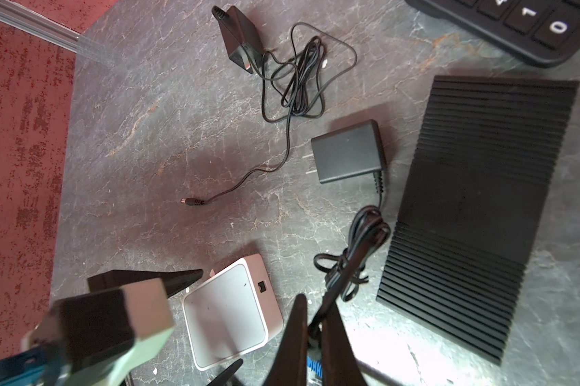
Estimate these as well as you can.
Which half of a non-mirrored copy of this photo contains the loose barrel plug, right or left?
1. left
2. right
1.

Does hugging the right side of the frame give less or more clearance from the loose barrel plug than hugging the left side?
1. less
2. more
2.

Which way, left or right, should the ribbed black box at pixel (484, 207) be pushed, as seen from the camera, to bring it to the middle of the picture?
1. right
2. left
2.

